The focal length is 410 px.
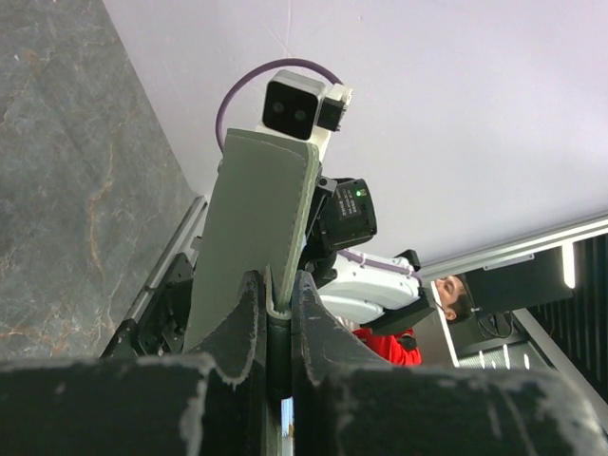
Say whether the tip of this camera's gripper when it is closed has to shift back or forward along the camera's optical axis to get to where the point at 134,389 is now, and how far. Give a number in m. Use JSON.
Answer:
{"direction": "back", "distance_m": 0.118}

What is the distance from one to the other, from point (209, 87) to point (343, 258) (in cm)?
39.0

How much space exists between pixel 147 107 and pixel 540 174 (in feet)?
2.295

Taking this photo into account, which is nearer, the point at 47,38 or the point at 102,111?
the point at 47,38

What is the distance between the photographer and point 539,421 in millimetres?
31

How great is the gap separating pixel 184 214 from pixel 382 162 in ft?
1.178

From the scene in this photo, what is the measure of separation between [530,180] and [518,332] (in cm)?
521.6

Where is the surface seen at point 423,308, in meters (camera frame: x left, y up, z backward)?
(-0.164, -0.111, -0.575)

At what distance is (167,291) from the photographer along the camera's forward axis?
0.498m

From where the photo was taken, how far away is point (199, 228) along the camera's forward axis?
707 mm

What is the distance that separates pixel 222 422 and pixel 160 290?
1.582 feet

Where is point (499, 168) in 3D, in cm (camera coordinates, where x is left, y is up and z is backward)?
(-35.4, 10.8, -76.0)

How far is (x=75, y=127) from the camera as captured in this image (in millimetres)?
435

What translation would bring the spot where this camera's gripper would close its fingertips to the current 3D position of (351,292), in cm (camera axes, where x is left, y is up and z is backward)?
(-6.7, -6.1, -36.7)

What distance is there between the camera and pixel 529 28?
0.654 m

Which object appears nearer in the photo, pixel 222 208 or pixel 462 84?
pixel 222 208

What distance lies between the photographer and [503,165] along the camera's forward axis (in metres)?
0.757

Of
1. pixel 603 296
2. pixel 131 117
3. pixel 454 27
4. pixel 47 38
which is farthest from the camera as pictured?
pixel 603 296

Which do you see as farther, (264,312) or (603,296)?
(603,296)

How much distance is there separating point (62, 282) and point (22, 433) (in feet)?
1.221

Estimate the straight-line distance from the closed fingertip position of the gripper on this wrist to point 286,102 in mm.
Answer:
205

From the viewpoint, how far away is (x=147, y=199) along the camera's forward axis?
55.3 cm

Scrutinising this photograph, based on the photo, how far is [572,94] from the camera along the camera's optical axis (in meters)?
0.701

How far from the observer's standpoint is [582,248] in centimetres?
354.2

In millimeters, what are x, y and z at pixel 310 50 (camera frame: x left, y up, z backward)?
(-9, 285, -661)

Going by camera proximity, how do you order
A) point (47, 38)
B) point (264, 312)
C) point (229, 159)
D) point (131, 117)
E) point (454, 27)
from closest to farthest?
1. point (264, 312)
2. point (229, 159)
3. point (47, 38)
4. point (131, 117)
5. point (454, 27)

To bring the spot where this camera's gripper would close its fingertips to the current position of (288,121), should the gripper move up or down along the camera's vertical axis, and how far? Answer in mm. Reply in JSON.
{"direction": "up", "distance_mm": 104}
